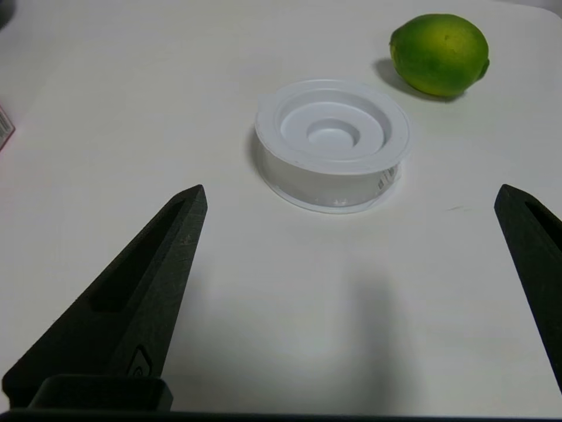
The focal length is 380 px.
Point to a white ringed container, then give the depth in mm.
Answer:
(332,144), 268 mm

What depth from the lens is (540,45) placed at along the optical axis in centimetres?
46.6

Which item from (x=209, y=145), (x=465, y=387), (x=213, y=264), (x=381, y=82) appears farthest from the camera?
(x=381, y=82)

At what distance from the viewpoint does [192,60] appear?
37.4cm

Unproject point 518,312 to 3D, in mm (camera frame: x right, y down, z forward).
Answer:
(137, 58, 206)

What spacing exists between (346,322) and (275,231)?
71 mm

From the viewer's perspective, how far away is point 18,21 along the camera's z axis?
403 millimetres

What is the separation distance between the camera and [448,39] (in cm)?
30.7

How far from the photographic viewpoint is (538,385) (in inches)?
7.07

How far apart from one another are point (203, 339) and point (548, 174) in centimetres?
28.7

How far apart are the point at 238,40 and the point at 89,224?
26.4cm

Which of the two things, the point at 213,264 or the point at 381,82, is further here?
the point at 381,82

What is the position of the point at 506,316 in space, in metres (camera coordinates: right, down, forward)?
(0.129, 0.060, 0.205)

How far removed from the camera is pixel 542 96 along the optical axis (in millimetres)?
375

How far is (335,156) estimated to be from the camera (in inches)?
9.49

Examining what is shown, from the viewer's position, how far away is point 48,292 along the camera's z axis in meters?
0.21

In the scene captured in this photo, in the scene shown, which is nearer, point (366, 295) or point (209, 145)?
point (366, 295)

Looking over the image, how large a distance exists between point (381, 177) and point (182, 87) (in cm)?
19.8
